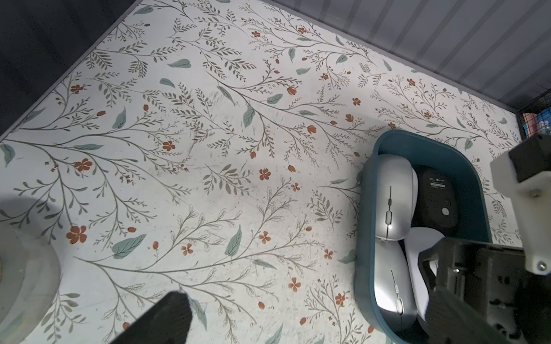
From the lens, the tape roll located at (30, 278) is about 24.4cm away.
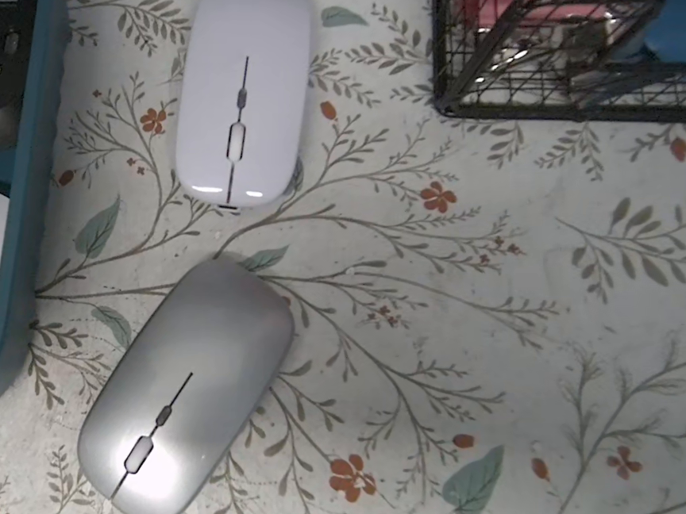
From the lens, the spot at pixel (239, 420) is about 21.1cm away.
